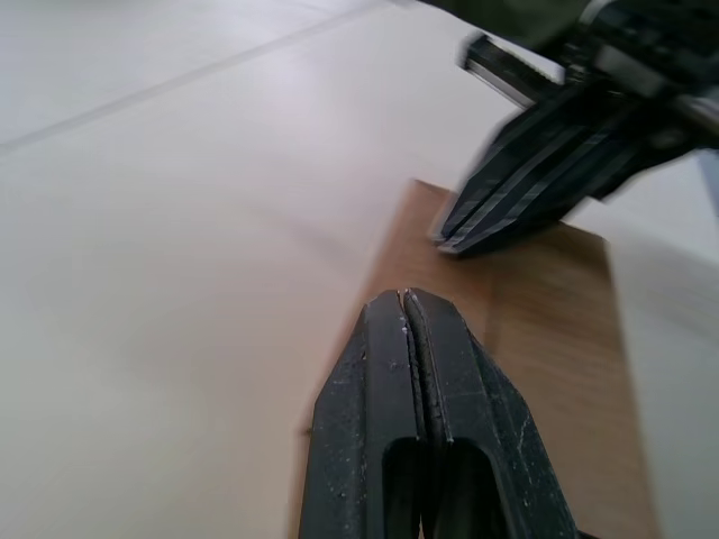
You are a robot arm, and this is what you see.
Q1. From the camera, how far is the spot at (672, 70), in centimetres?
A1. 13.4

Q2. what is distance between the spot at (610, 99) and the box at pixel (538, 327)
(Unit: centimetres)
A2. 7.3

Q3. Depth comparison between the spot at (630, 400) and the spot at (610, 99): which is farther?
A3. spot at (610, 99)

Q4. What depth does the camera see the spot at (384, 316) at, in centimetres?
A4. 7.8

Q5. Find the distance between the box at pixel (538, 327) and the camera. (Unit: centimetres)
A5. 11.7

